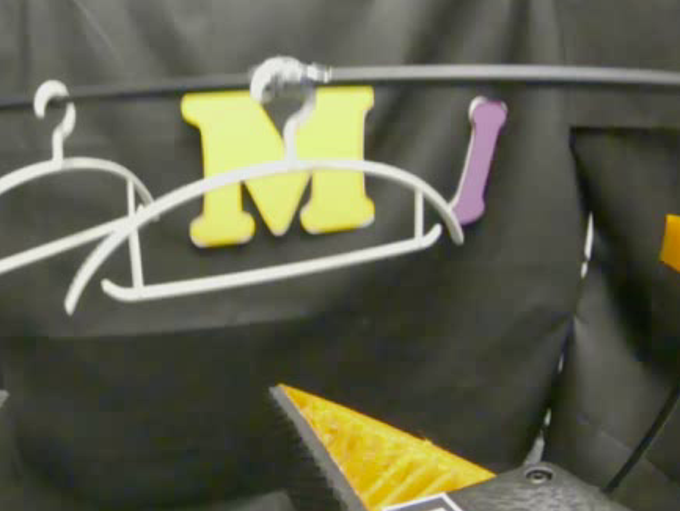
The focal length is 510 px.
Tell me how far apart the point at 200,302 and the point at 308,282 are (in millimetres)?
199

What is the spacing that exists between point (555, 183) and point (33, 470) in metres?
1.249

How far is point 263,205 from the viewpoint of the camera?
82.6 cm

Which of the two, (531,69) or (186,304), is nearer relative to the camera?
(531,69)

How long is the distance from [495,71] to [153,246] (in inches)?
24.36

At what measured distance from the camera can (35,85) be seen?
0.619 m

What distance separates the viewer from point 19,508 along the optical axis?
2.738ft

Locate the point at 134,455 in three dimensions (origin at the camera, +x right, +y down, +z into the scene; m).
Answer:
(-0.368, 0.472, 0.884)

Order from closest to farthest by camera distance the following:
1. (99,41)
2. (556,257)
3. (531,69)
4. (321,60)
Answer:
(531,69) < (99,41) < (321,60) < (556,257)

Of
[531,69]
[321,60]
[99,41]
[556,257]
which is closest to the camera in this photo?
[531,69]

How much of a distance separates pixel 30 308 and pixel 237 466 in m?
0.586

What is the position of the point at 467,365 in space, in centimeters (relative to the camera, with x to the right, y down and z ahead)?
(29.1, 26.9, 105.6)

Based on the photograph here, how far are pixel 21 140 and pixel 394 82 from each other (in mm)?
588

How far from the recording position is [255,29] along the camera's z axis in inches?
29.08

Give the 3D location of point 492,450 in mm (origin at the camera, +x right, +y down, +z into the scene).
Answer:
(416, 533, 1119)

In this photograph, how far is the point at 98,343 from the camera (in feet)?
2.549

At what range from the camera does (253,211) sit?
83.2 centimetres

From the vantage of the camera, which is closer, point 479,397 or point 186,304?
point 186,304

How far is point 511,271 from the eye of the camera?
1.025 meters

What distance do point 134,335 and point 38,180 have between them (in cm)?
34.3

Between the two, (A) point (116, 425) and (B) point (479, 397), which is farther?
(B) point (479, 397)

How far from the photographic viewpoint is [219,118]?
74.3cm

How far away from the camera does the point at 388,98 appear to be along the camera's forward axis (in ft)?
2.885
